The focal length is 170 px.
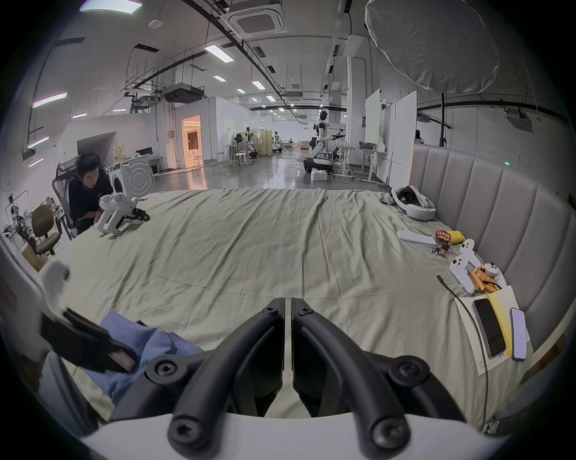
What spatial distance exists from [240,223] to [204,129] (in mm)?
7277

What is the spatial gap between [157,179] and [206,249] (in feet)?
20.807

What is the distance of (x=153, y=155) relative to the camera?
528.3cm

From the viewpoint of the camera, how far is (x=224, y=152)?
19.890ft

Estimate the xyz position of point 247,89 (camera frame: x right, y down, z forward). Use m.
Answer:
(-1.699, -5.924, 5.459)

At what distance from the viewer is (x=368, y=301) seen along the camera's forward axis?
0.296 m

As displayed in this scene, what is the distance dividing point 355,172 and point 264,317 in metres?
4.764

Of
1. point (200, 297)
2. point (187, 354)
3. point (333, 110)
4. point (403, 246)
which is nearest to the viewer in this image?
point (187, 354)

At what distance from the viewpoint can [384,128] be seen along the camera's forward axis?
9.527 ft

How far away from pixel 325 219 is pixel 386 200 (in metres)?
0.446

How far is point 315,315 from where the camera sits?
0.080 metres

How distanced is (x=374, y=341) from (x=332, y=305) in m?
0.105

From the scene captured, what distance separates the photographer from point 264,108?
18.999 ft

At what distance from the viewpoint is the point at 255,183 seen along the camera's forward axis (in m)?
3.354

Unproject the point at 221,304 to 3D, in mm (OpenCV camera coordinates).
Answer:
(-125, 141, 289)

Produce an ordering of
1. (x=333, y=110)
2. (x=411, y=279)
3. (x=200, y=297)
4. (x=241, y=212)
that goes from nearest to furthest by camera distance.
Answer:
(x=200, y=297) < (x=411, y=279) < (x=241, y=212) < (x=333, y=110)

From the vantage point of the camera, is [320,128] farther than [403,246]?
Yes

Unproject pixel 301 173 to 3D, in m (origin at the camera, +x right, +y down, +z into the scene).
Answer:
(0.323, -1.390, 3.998)

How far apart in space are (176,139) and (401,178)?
8111mm

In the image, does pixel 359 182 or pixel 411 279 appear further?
pixel 359 182

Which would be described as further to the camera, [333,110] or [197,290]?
[333,110]

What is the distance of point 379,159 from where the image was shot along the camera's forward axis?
337.7 centimetres

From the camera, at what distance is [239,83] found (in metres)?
5.083
